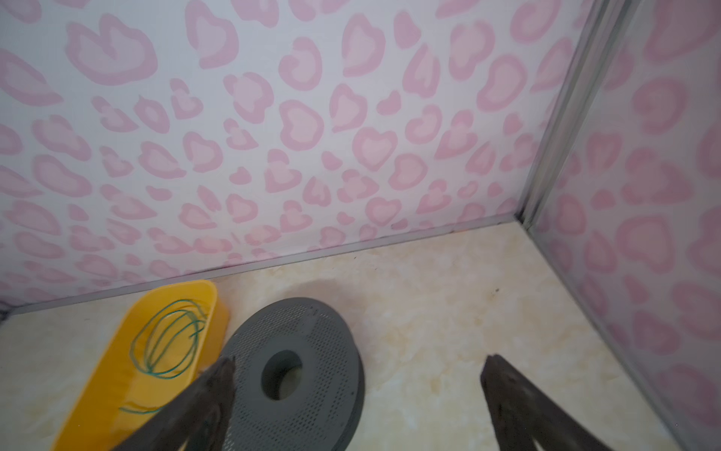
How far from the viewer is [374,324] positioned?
1.356 feet

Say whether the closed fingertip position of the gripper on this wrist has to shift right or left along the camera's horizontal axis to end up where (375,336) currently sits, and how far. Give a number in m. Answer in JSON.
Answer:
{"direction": "right", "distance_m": 0.028}

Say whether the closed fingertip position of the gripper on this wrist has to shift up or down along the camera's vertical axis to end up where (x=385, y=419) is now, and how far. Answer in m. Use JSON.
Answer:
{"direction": "down", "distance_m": 0.186}

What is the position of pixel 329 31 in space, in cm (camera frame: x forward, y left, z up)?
(30.8, 3.5, 22.4)

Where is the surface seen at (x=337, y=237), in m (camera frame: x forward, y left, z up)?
(0.544, 0.045, -0.021)

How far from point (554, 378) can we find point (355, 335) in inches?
10.76

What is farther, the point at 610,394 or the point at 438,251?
the point at 438,251

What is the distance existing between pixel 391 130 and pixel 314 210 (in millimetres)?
198

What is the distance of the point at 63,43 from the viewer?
0.963 ft

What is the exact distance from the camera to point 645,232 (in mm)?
329

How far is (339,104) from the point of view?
0.36 meters

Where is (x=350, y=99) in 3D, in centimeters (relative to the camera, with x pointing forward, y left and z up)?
(36.2, 1.1, 17.1)

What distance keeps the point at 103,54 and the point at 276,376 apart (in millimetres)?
441

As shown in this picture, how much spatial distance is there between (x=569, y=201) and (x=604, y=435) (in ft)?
1.03

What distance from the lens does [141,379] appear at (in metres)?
0.41

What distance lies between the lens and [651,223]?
1.055 feet

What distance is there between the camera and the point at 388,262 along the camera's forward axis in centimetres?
48.7

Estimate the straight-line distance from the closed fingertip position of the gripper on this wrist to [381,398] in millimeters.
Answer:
305

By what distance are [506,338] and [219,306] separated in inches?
17.83

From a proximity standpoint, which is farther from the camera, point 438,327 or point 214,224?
point 214,224

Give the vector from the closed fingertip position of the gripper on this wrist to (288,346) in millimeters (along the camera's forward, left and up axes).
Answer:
(251, 95, -102)

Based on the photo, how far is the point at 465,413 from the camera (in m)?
0.32

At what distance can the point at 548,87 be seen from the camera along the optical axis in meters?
0.37

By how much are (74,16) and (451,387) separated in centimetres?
61.4
